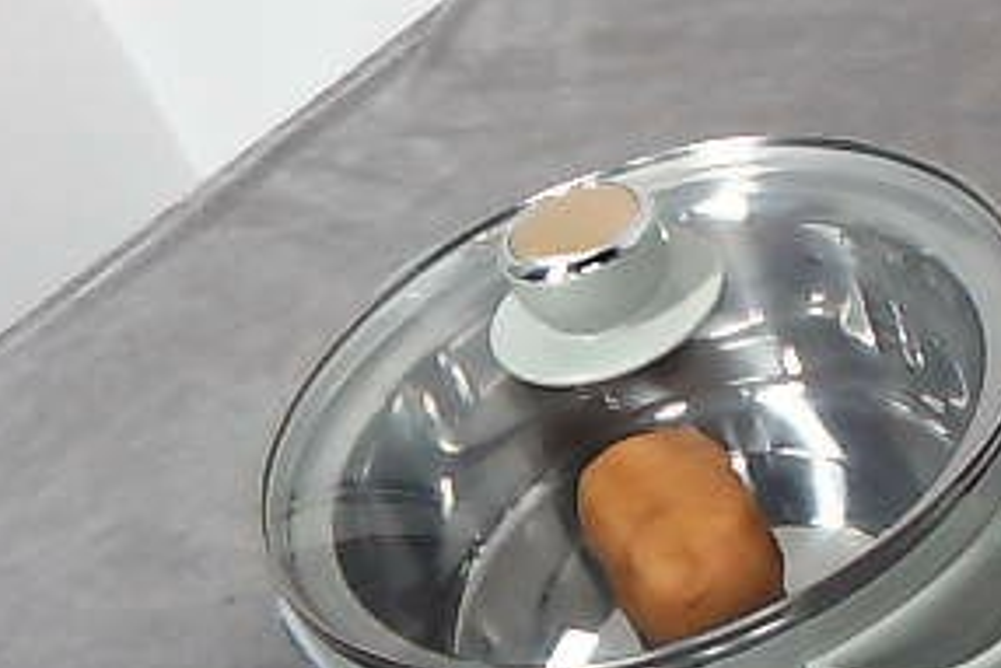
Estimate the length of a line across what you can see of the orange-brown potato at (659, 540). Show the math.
Actual size ≈ 5.2 cm
Endpoints: (604, 568), (751, 494)
Apparent size = √((751 − 604)² + (568 − 494)²) = 165 px
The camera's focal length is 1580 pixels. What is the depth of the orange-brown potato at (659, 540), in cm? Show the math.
Depth = focal length × actual size ÷ apparent size = 1580 × 5.2 ÷ 165 = 49.8 cm
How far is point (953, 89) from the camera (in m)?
0.802
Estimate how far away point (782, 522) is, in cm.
56.4
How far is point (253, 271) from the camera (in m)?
0.877
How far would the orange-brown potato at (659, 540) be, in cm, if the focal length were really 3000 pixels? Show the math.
Depth = focal length × actual size ÷ apparent size = 3000 × 5.2 ÷ 165 = 94.5 cm
